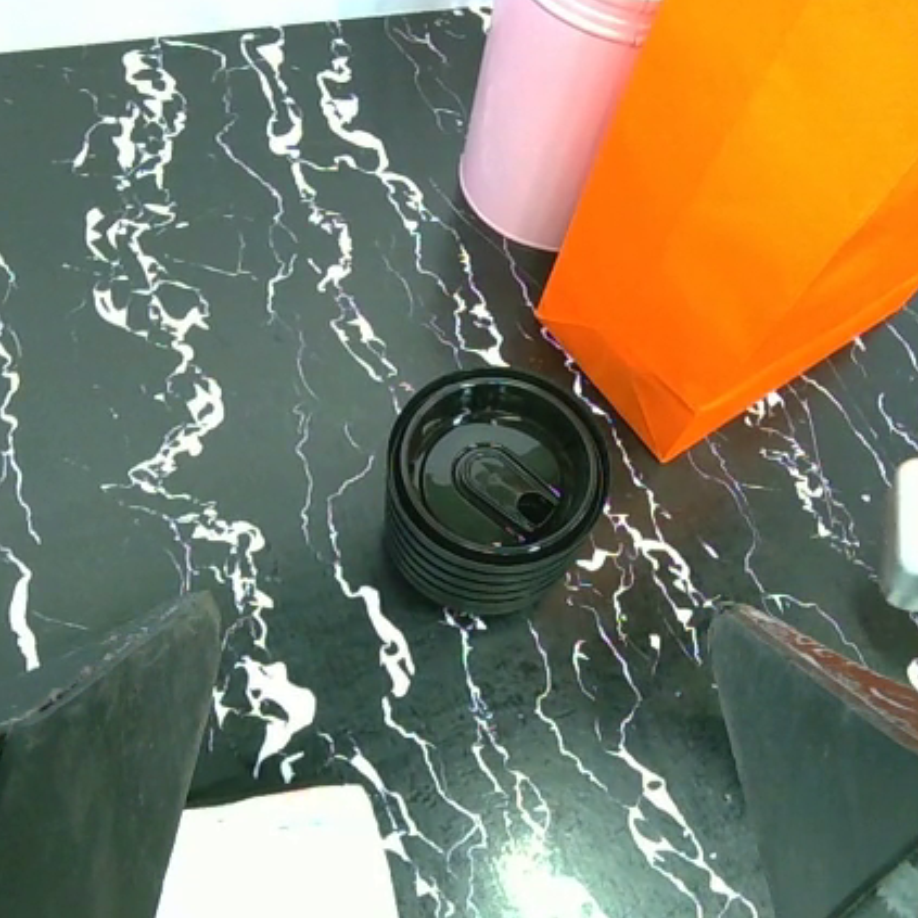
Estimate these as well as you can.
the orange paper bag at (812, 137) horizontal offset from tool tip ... 111 mm right
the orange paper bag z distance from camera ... 280 mm
